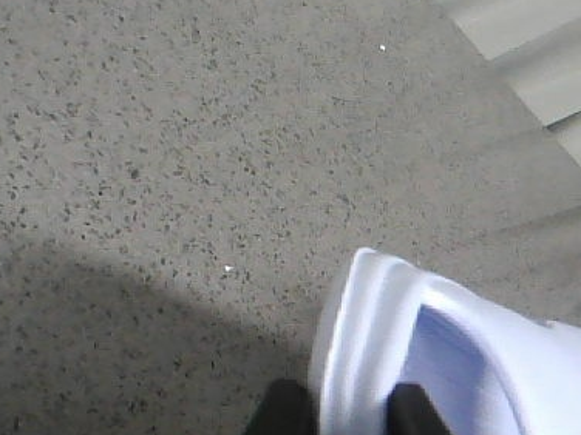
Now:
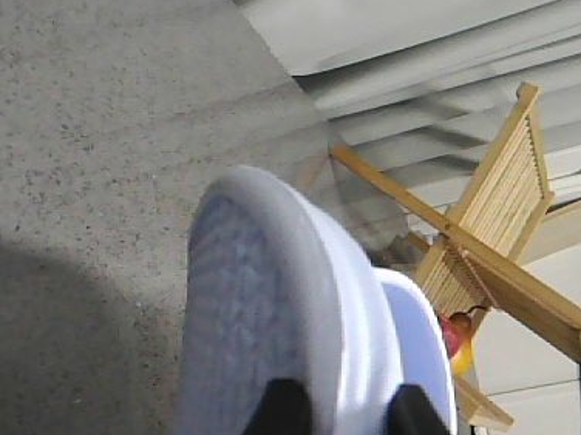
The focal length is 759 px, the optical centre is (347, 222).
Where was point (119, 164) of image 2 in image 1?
hidden
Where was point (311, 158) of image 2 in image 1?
out of view
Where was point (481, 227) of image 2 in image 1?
out of view
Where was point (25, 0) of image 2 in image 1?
[389, 154]
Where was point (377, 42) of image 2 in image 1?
out of view
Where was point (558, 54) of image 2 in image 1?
out of view
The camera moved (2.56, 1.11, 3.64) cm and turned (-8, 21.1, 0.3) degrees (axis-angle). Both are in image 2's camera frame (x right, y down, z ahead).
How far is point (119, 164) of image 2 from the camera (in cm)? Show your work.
Match in image 1: hidden, so can't triangulate
Depth ≈ 46.7 cm
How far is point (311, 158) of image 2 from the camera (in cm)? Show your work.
Match in image 1: out of view, so can't triangulate
Depth ≈ 90.2 cm
